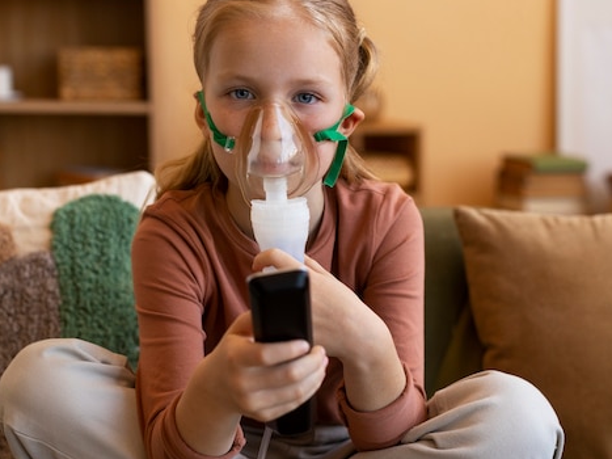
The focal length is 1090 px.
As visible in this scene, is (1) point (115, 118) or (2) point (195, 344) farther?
(1) point (115, 118)

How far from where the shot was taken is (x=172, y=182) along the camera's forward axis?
1.52 metres

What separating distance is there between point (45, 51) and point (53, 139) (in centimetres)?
33

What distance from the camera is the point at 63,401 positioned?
132 cm

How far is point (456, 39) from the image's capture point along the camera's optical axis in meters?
4.09

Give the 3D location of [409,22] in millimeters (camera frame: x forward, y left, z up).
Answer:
(4061, -384, 765)

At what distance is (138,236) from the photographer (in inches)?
55.6

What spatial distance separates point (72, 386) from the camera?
4.37 feet

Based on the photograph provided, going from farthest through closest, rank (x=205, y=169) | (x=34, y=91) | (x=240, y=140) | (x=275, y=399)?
(x=34, y=91)
(x=205, y=169)
(x=240, y=140)
(x=275, y=399)

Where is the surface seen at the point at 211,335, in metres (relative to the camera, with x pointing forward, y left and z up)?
(1.43, 0.12, -0.14)

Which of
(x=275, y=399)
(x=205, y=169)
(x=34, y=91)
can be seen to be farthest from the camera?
(x=34, y=91)

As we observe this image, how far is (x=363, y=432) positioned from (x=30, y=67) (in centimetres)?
310

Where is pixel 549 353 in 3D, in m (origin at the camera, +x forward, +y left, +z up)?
(1.57, -0.35, -0.18)

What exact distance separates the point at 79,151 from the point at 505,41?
64.8 inches

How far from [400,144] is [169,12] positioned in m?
0.98

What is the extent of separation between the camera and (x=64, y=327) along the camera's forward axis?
160cm

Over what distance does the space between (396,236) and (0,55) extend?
295 centimetres

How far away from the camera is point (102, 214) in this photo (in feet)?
5.54

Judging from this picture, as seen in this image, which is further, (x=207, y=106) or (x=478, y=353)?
(x=478, y=353)

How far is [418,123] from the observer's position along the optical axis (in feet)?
13.1

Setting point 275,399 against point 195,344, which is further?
point 195,344

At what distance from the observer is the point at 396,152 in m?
4.00

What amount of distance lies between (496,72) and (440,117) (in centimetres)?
26
